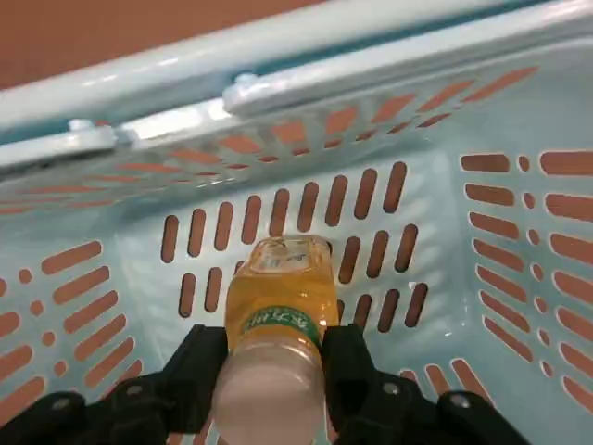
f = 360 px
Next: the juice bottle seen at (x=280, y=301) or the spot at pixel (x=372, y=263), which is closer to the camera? juice bottle seen at (x=280, y=301)
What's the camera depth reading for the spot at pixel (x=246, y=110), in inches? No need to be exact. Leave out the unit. 4
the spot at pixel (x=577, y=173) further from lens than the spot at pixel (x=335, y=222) no
